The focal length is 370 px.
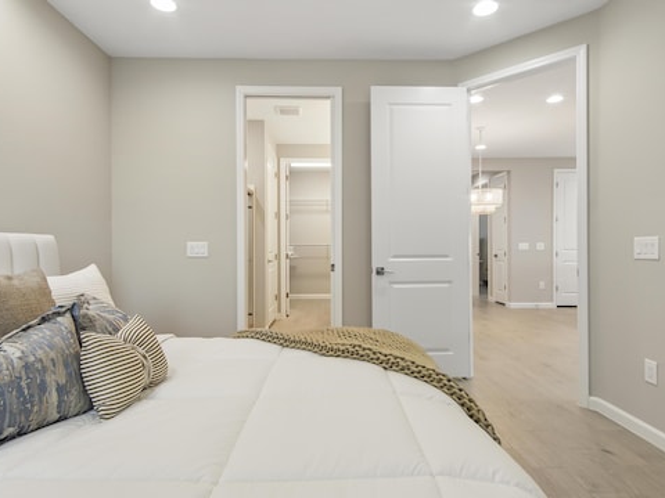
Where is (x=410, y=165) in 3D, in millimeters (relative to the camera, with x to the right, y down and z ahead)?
(629, -673, 2938)

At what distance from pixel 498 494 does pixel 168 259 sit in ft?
9.58

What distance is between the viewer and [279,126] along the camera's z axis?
16.3 ft

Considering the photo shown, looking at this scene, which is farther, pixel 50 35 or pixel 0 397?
pixel 50 35

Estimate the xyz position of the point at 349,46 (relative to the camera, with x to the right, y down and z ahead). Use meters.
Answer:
(0.14, -1.58, 2.86)

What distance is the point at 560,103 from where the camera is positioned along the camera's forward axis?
4209 mm

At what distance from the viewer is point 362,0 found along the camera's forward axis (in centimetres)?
232

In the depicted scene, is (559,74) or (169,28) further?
(559,74)

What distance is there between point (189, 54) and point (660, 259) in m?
3.53

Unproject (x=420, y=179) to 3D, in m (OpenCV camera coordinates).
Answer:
(0.71, -0.56, 2.94)

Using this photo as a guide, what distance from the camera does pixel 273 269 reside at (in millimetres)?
5370

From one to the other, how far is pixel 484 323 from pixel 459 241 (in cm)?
284

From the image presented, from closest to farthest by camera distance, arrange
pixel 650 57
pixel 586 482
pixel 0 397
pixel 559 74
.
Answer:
pixel 0 397 → pixel 586 482 → pixel 650 57 → pixel 559 74

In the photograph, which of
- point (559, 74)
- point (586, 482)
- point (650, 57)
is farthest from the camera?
point (559, 74)

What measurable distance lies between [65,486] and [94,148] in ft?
9.06

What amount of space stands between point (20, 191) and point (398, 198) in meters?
2.46

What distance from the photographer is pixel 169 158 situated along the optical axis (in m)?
3.03

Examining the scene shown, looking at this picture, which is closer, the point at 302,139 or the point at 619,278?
the point at 619,278

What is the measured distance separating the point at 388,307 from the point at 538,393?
4.13 ft

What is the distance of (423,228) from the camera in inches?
116

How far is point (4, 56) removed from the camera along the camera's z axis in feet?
6.62

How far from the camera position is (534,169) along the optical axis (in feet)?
21.7

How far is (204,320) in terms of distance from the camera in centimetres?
305
